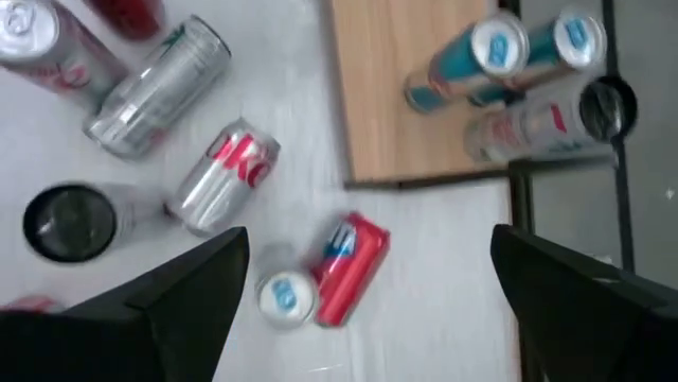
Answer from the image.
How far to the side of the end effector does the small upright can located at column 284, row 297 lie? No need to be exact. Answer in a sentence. The lateral offset of the small upright can located at column 284, row 297 from the gripper fingertips is 5 cm to the left.
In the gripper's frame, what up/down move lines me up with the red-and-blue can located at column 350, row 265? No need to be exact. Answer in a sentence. In the gripper frame, the vertical correction needed to align with the red-and-blue can located at column 350, row 265 is 15 cm down.
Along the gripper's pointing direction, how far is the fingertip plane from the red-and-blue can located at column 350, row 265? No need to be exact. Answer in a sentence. Moving straight along its axis, the tool tip reaches the level of the red-and-blue can located at column 350, row 265 after 22 cm.
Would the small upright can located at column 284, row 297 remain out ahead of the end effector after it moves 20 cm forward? No.
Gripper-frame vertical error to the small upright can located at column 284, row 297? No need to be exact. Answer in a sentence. The up/down move of the end effector in its own frame that lines it up with the small upright can located at column 284, row 297 is 12 cm down.
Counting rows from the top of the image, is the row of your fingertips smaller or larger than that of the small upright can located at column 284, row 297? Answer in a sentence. The row number is smaller for the fingertips.
